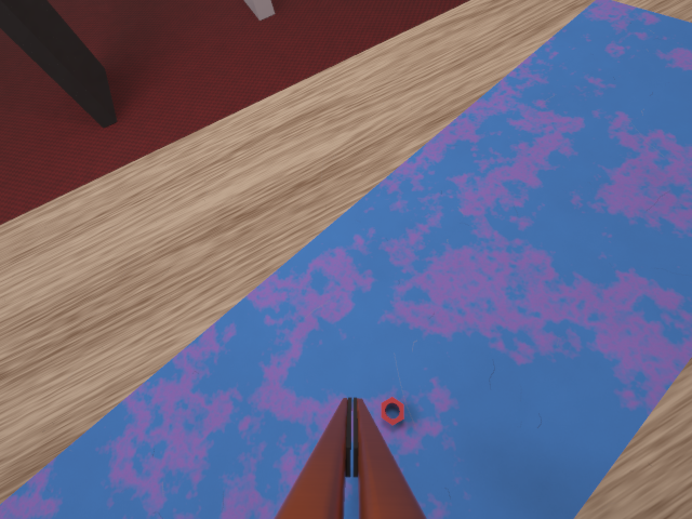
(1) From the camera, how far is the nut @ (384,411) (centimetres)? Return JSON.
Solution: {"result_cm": 18.0}
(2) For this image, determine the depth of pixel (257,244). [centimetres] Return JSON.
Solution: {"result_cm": 25.1}
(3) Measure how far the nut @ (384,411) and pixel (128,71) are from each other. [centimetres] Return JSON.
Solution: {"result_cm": 211.4}
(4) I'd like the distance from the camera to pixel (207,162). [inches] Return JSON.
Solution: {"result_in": 11.8}
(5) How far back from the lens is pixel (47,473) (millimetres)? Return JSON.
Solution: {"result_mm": 199}
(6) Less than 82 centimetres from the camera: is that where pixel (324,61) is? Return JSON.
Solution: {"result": false}
